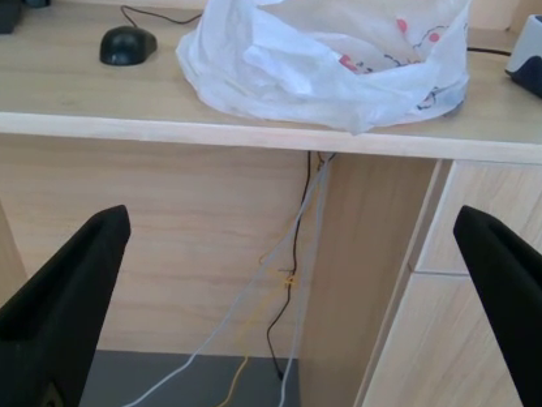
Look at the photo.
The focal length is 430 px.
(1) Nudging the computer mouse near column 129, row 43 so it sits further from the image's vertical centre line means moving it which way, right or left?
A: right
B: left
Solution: B
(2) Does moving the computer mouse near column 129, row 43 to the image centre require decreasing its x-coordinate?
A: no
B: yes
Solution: A
